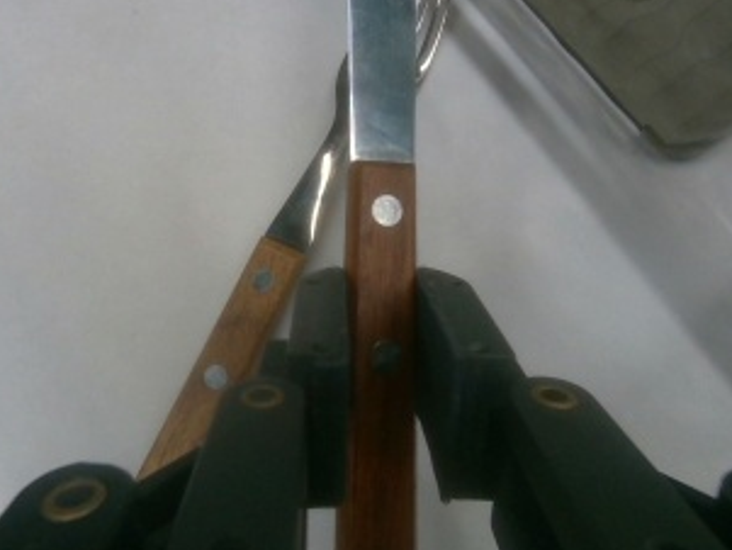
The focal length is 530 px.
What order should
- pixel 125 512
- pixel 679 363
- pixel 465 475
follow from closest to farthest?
pixel 125 512
pixel 465 475
pixel 679 363

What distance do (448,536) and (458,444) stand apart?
0.240 ft

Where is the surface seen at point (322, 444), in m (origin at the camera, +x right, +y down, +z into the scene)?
(-0.006, 0.023, 0.072)

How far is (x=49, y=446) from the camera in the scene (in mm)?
141

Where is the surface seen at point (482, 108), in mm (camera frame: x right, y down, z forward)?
(33, -48, 155)

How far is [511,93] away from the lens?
0.510 ft

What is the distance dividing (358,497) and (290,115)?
112mm

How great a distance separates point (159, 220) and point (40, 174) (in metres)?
0.042

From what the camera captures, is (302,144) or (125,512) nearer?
(125,512)

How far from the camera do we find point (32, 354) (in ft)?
0.478

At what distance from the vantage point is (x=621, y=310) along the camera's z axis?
14.3 cm

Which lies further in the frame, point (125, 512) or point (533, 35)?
point (533, 35)

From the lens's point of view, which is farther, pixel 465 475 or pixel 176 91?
pixel 176 91

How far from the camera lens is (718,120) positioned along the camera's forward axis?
13.0cm

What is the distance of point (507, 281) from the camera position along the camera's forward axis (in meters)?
0.146

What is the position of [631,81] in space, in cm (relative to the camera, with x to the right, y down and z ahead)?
(6.8, -5.0, 14.0)

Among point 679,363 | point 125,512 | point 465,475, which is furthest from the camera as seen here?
point 679,363

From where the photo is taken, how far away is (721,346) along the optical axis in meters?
0.141

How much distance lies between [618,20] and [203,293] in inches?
5.01

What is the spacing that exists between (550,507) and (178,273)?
121mm

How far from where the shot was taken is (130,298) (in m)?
0.148

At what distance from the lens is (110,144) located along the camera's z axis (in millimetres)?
157
